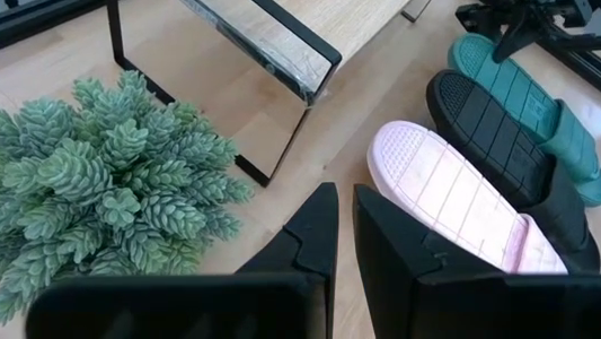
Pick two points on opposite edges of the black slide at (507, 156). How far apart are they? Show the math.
Physical size ≈ 28.2 cm
Edge pixels: (433, 78), (599, 253)
Apparent size = √((599 − 433)² + (253 − 78)²) = 241 px
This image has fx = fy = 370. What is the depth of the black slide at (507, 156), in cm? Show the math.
Depth = focal length × physical size ÷ apparent size = 370 × 28.2 ÷ 241 = 43.3 cm
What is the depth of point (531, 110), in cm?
46.5
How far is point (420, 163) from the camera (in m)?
0.362
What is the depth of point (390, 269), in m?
0.073
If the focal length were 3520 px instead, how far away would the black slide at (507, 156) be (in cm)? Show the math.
Depth = focal length × physical size ÷ apparent size = 3520 × 28.2 ÷ 241 = 411.9 cm
